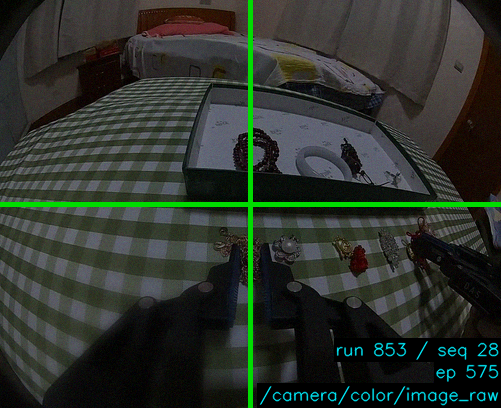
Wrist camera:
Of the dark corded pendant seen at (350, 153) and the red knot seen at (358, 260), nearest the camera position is the red knot.
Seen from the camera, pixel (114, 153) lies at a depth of 17.6 cm.
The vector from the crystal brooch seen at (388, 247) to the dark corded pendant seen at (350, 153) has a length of 14.2 cm.
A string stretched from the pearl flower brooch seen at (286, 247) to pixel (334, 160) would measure 14.6 cm.
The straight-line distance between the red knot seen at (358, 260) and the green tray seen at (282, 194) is 8.4 cm.
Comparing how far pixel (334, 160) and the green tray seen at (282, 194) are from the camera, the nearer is the green tray seen at (282, 194).
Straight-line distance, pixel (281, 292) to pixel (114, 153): 21.8 cm.
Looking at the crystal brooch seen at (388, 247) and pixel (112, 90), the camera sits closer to the crystal brooch seen at (388, 247).
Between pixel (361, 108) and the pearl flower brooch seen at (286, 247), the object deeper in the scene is pixel (361, 108).
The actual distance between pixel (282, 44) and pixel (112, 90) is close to 167.6 cm.
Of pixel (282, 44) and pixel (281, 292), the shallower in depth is pixel (281, 292).
